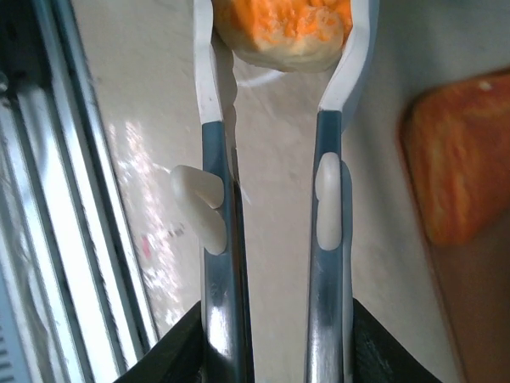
So to get the orange bread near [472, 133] to the round bun, are we moving it closer to the camera or farther from the camera? closer
In this photo, with respect to the round bun, does the orange bread appear left or right? right
If the robot picked up the orange bread, which way would it have to carry it in the image to reach the round bun, down or up? up
